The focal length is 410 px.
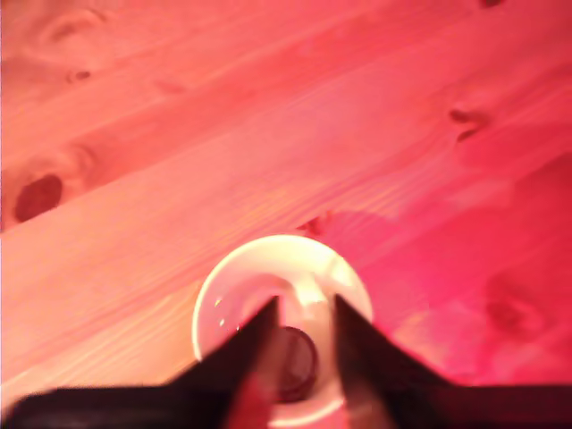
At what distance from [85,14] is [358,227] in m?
0.286

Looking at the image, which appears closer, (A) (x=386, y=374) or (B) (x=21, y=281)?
(A) (x=386, y=374)

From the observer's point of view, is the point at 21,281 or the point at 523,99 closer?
the point at 21,281

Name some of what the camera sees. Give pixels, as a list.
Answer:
- dark coffee capsule (293,365)

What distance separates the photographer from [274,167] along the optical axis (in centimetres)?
29.6

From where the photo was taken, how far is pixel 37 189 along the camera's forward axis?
286mm

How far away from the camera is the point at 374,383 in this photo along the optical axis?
8.3 centimetres

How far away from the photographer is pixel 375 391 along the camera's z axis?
8.3 cm

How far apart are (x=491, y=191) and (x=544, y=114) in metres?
0.085

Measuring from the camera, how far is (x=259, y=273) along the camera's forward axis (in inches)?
8.26

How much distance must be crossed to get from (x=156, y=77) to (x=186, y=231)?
0.131 metres

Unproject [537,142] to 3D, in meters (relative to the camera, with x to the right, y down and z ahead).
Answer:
(0.191, -0.055, 0.308)

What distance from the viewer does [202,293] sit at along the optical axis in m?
0.185

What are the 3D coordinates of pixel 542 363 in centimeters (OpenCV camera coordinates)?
(16.1, 9.3, 25.4)

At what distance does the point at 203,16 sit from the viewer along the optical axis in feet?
1.124

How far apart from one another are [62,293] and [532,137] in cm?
35.1

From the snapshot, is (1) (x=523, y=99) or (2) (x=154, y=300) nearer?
(2) (x=154, y=300)

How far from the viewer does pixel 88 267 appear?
268 mm
